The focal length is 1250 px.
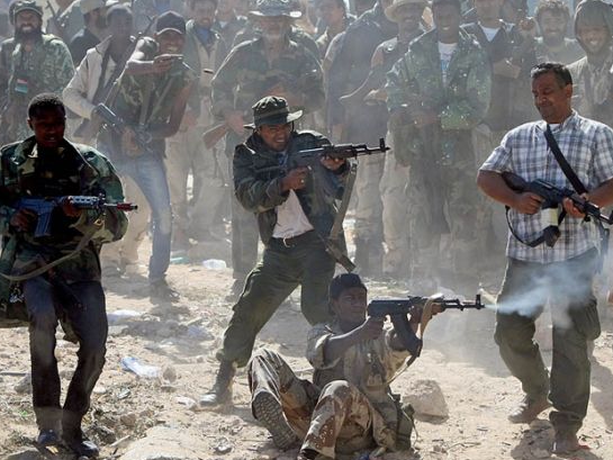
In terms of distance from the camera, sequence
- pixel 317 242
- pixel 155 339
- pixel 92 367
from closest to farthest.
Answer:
pixel 92 367 → pixel 317 242 → pixel 155 339

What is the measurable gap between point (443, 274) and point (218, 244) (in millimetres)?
3251

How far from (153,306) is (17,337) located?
1.58 m

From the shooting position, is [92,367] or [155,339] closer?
[92,367]

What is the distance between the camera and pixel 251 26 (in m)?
13.0

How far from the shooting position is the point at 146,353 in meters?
9.04

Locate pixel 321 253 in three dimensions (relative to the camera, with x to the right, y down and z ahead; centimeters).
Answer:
(9, 14, 747)

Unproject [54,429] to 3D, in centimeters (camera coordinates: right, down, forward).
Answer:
(-126, 99, 626)

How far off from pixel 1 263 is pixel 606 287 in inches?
189

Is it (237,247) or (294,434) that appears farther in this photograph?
(237,247)

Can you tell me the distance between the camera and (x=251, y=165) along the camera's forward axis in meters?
7.36

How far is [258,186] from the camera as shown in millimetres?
7248

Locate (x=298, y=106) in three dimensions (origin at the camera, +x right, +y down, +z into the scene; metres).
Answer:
(-0.07, -1.03, 10.47)

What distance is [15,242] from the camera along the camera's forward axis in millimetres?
6171

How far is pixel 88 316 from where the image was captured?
245 inches

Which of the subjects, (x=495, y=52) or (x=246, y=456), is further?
(x=495, y=52)

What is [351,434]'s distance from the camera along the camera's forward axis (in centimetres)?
652

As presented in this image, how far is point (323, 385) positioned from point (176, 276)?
5337 millimetres

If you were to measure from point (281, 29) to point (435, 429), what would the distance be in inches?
169

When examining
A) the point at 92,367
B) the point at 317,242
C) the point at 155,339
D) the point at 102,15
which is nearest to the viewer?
the point at 92,367

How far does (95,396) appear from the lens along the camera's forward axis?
761cm

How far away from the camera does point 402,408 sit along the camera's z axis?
670 centimetres

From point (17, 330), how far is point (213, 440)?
2939 millimetres
